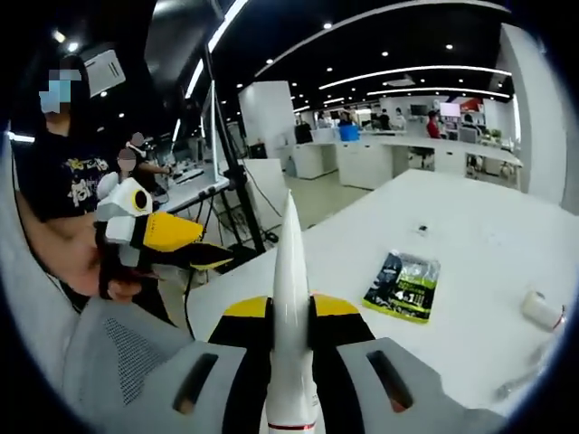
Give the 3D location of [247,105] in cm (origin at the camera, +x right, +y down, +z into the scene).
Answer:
(-115.1, -286.0, 440.1)

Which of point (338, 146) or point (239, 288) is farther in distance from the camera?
point (338, 146)

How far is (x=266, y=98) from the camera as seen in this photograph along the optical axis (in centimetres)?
411.7

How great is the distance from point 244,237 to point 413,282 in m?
1.905

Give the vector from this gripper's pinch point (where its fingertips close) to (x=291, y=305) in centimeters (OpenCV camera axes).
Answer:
(-1.1, -0.5, -3.2)

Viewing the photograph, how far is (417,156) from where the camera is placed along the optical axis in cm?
295.8

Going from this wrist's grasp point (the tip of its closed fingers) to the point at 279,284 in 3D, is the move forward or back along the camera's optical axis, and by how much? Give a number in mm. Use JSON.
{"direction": "back", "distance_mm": 21}

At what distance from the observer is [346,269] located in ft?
1.153

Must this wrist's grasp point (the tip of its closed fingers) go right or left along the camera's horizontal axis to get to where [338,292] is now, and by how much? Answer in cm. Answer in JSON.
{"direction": "right", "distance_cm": 7.2}

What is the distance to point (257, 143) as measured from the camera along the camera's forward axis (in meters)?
4.719

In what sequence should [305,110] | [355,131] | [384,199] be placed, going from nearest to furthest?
1. [384,199]
2. [355,131]
3. [305,110]

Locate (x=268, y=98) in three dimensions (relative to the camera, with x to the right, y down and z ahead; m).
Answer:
(-0.565, -2.875, 4.134)

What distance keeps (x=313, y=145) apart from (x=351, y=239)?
11.056 ft

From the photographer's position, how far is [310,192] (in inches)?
123.76

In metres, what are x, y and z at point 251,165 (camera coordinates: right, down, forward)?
(-0.402, -0.489, 1.909)

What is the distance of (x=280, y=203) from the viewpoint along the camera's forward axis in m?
2.157

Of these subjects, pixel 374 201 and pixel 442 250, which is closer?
pixel 442 250

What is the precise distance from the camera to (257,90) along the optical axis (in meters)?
3.958

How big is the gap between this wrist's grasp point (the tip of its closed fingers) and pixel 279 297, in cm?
3.4

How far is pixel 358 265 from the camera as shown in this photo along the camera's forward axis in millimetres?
356

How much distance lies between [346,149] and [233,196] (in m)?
1.821

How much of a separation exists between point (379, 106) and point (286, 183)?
4313mm

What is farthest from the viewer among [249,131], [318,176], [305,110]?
[305,110]

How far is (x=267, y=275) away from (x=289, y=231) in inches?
11.25

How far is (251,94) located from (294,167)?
2.225 meters

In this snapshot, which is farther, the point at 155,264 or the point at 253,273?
the point at 253,273

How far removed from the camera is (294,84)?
4779mm
